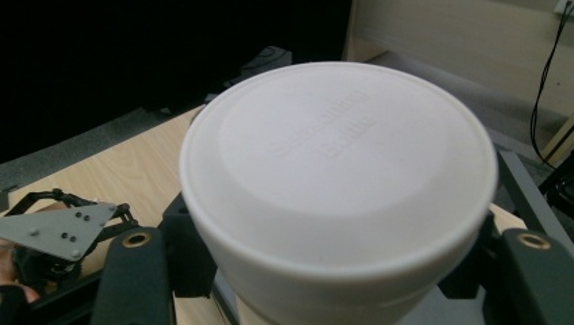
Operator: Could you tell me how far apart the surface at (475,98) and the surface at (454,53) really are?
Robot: 41 cm
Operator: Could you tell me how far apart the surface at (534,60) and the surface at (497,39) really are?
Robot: 22 cm
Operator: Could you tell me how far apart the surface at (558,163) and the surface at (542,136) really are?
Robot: 20 cm
